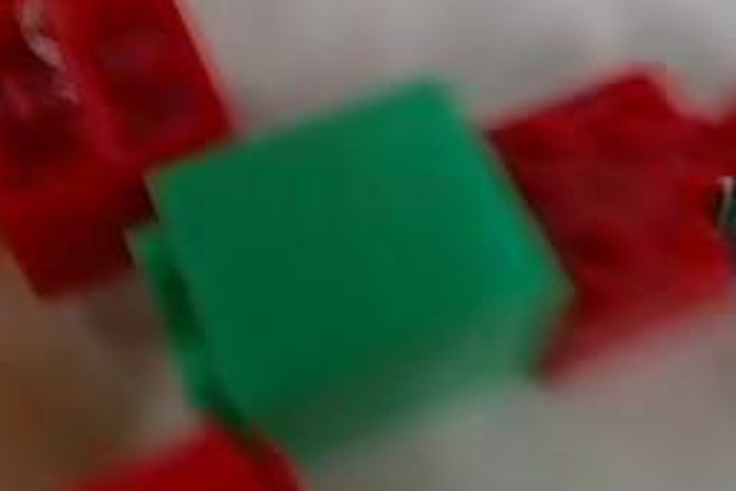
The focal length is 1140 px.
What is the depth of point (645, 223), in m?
0.13
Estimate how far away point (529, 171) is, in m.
0.14
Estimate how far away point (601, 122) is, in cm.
14.0
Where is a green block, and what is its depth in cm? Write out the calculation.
Pixel: (350, 272)
Opposite edges: (174, 337), (521, 202)
Size in pixels = √((521 − 174)² + (337 − 202)²) = 372 px
Real size ≈ 4.0 cm
Depth = focal length × real size ÷ size in pixels = 1140 × 4.0 ÷ 372 = 12.3 cm
